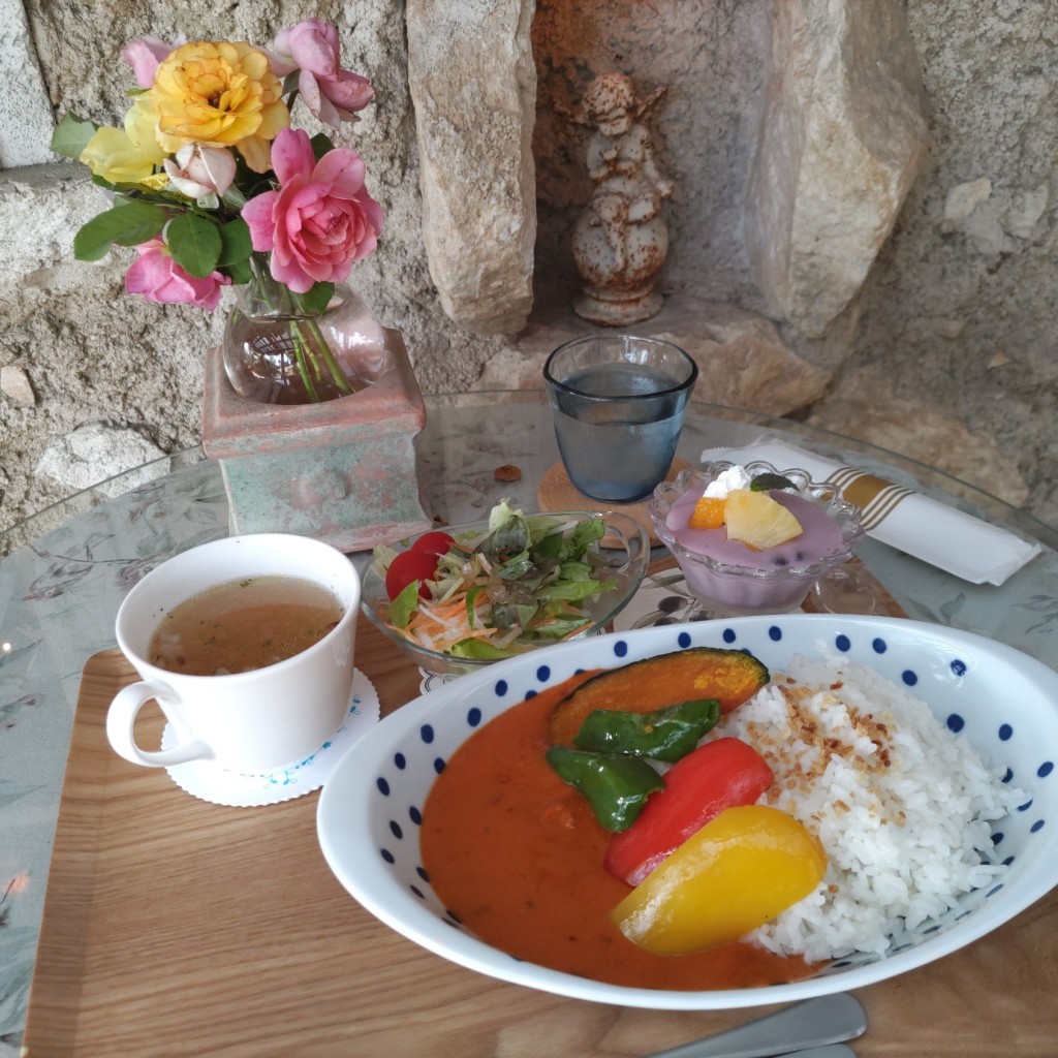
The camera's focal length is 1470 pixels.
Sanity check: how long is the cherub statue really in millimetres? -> 167
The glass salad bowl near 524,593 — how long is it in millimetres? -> 127
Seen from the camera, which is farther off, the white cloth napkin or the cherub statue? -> cherub statue
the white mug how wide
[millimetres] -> 97
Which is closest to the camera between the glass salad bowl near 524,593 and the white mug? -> white mug
